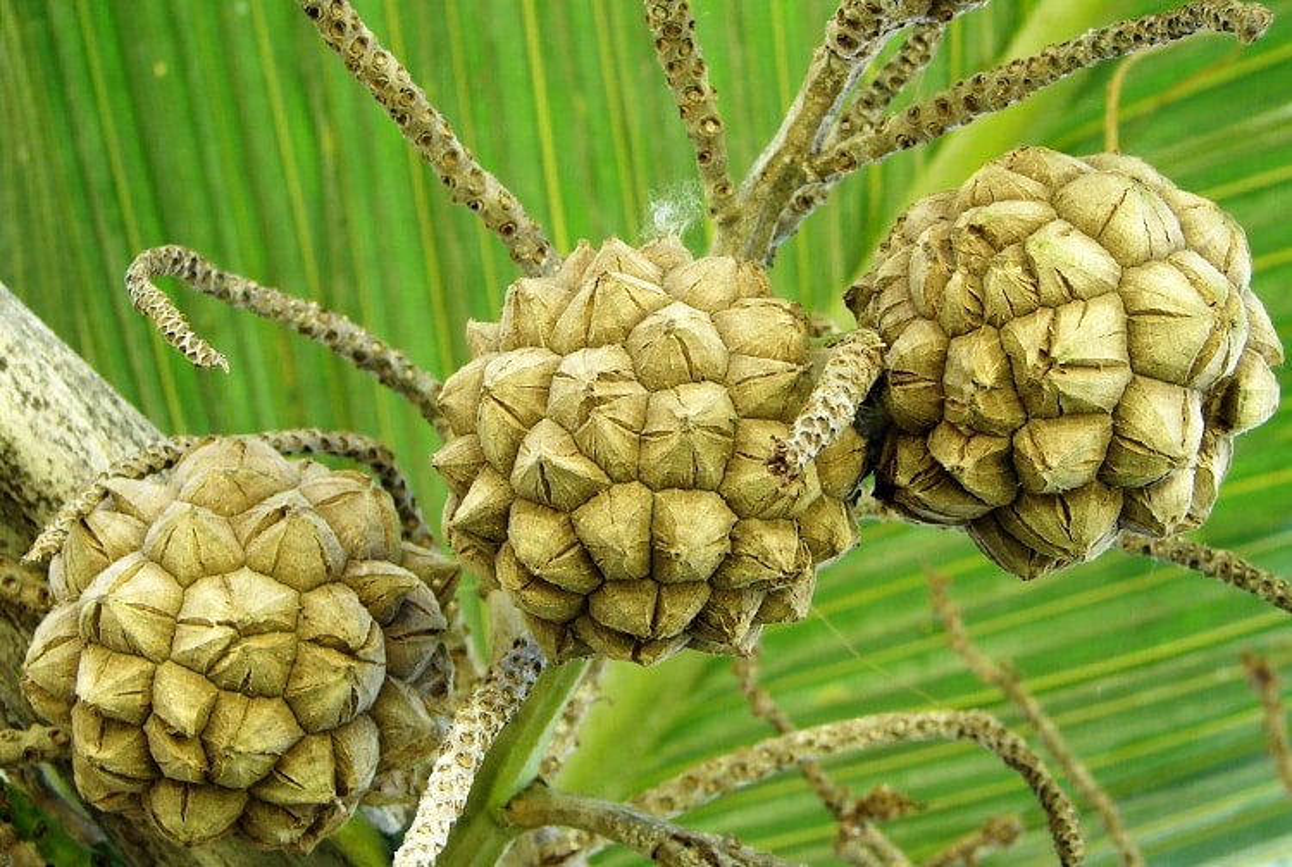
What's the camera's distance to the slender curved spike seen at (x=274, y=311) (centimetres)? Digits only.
32.3

